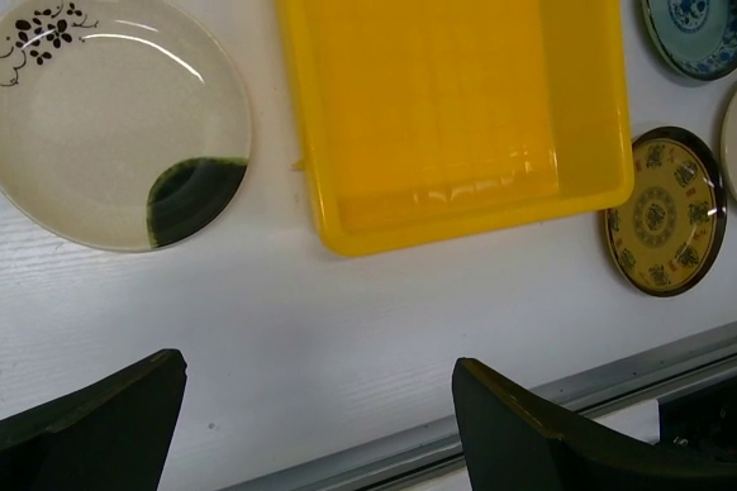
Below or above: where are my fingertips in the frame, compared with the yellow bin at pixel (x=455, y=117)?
The fingertips appear below the yellow bin at pixel (x=455, y=117) in the frame.
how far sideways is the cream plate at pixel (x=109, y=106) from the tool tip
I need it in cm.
Roughly 13.1cm to the left.
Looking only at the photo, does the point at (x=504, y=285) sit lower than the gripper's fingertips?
No.
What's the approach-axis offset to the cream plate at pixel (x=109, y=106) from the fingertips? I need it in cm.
The cream plate at pixel (x=109, y=106): 19.7cm.
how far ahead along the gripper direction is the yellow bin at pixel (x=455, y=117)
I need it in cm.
Close to 26.8cm.
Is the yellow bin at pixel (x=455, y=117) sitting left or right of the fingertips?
For the yellow bin at pixel (x=455, y=117), it's right.
